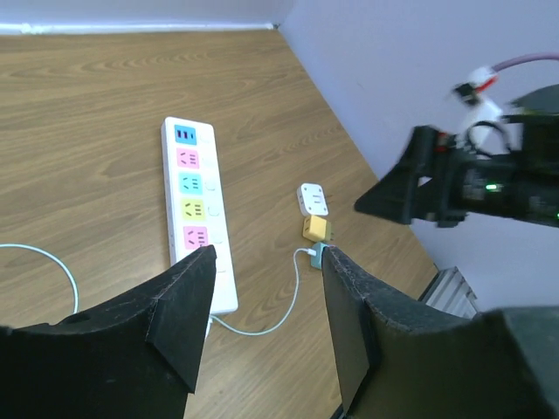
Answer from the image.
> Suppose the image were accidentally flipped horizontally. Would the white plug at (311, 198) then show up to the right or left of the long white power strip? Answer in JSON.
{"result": "left"}
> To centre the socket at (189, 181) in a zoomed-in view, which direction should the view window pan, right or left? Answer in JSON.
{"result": "left"}
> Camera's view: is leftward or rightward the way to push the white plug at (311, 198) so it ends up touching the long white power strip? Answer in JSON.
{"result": "leftward"}
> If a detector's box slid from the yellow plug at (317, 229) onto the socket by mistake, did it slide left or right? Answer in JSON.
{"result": "left"}
